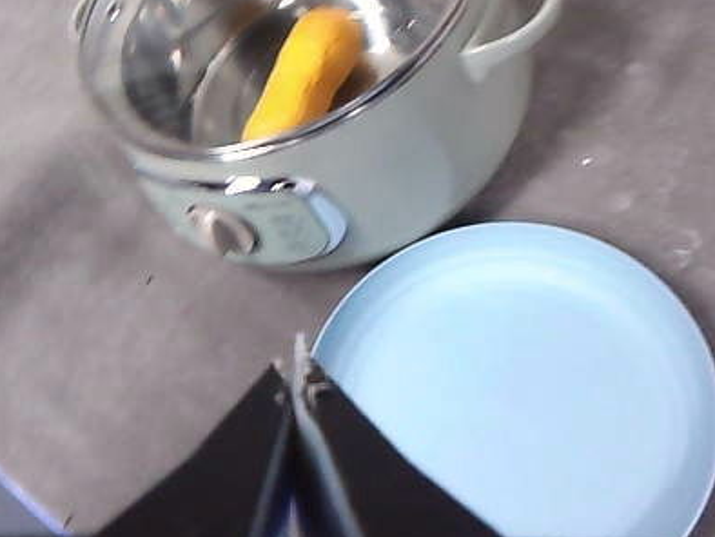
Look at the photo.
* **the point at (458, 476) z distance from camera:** 41.2 centimetres
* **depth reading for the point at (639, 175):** 46.9 centimetres
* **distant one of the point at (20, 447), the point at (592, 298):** The point at (20, 447)
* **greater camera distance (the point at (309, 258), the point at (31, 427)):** The point at (31, 427)
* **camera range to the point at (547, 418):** 41.3 centimetres
